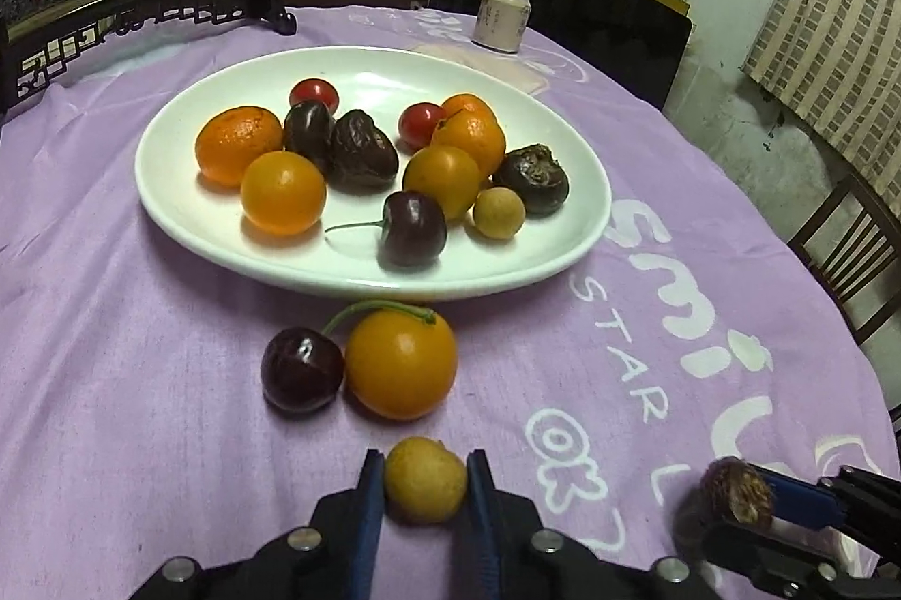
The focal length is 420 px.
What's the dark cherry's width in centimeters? 2.6 cm
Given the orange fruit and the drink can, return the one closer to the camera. the orange fruit
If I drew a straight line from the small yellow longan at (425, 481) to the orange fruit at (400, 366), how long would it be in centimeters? 3.4 cm
